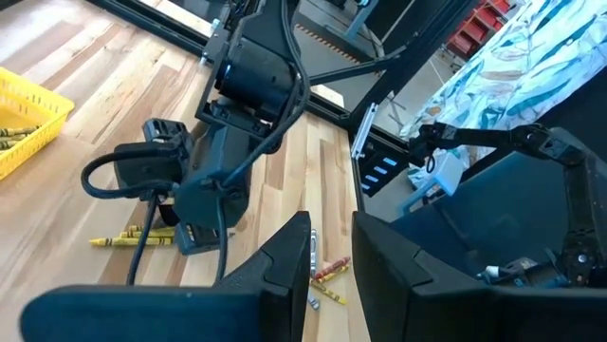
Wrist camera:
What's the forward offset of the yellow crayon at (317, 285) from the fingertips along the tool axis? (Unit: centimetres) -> About 30.8 centimetres.
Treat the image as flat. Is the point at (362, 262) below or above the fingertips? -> Below.
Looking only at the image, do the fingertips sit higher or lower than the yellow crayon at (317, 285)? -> Higher.
